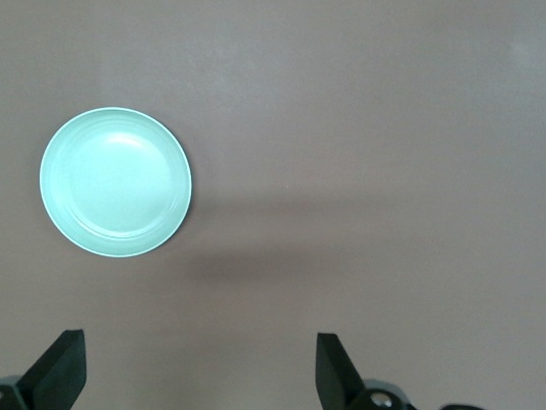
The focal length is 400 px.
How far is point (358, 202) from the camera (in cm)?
54.5
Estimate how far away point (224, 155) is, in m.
0.53
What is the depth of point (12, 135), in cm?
52.6
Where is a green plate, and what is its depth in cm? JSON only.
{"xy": [116, 181], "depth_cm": 53.4}
